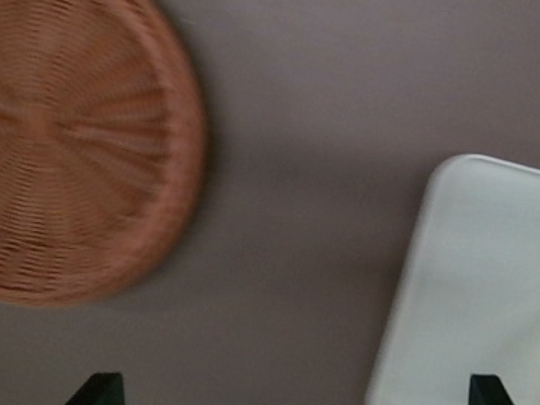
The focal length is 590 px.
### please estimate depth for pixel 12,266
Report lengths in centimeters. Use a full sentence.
Relative to the camera, pixel 12,266 sits at a depth of 52.6cm.

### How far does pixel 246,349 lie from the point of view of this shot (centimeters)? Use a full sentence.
The range from the camera to pixel 246,349 is 54.3cm.

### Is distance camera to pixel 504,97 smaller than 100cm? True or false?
True

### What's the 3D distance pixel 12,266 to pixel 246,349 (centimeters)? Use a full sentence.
Pixel 12,266 and pixel 246,349 are 21.2cm apart.

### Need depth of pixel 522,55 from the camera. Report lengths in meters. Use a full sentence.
The estimated depth of pixel 522,55 from the camera is 0.439m.

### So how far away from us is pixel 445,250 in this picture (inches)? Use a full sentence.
The camera sees pixel 445,250 at a depth of 19.1in.

